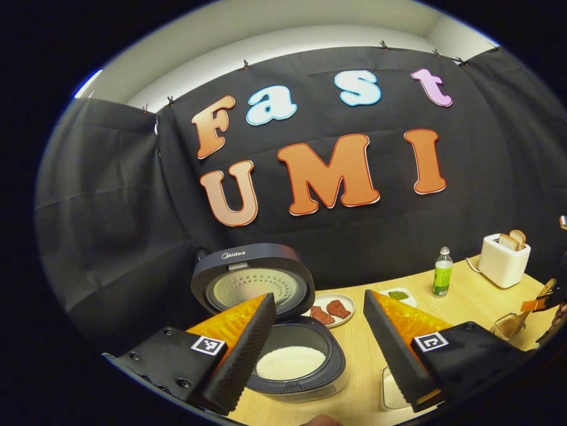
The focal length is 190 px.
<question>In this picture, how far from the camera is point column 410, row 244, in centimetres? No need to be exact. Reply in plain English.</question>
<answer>The z-distance from the camera to point column 410, row 244 is 61 centimetres.</answer>
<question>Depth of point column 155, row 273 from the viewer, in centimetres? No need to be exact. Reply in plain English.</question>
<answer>Along the camera's viewing axis, point column 155, row 273 is 66 centimetres out.</answer>
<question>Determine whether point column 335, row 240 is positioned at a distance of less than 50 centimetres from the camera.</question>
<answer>no</answer>
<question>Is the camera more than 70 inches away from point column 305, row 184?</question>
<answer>no</answer>
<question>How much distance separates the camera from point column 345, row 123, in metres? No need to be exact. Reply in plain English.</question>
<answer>Along the camera's viewing axis, point column 345, row 123 is 0.62 metres out.</answer>
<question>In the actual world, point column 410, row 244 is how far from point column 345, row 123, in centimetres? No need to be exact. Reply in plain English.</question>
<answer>The straight-line distance between point column 410, row 244 and point column 345, row 123 is 60 centimetres.</answer>
